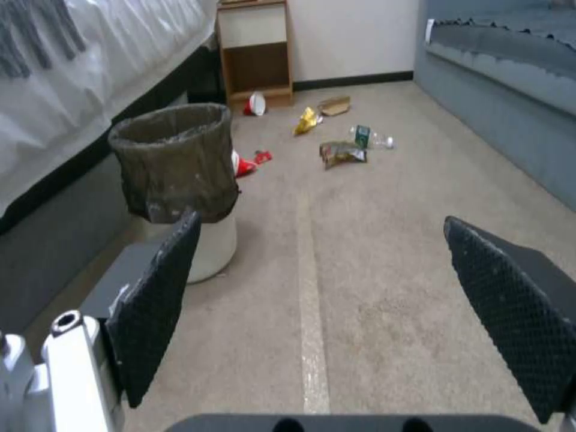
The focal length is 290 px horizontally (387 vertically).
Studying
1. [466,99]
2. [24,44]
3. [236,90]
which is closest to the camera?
[24,44]

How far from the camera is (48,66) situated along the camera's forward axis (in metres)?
0.518

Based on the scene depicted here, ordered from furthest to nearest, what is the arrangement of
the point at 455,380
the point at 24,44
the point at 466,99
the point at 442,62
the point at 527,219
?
the point at 442,62 > the point at 466,99 > the point at 527,219 > the point at 24,44 > the point at 455,380

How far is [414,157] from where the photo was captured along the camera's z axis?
1.031 m

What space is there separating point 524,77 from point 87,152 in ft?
3.963

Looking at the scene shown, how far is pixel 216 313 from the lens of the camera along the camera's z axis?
57.2cm

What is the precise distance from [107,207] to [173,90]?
0.489 metres

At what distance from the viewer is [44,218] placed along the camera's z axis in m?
0.600

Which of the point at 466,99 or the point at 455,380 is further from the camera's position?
the point at 466,99

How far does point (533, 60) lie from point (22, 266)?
51.16 inches

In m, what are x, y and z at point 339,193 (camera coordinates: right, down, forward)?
(0.158, -0.058, 0.888)

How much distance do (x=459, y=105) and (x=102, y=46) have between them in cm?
132.3

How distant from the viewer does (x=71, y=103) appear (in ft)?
1.864

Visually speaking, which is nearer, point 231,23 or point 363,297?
point 363,297

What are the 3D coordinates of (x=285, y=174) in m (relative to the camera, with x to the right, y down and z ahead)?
(-0.009, -0.114, 1.012)

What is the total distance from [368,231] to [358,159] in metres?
0.361

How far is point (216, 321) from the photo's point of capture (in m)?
0.556

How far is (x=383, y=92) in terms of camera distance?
171.3 cm

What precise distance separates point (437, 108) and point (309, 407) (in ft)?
4.445

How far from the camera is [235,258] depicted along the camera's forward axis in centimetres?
70.0

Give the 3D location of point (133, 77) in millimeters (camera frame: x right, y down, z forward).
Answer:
(-422, -291, 791)

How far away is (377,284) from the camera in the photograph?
1.966 ft

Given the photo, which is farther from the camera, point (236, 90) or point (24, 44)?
point (236, 90)
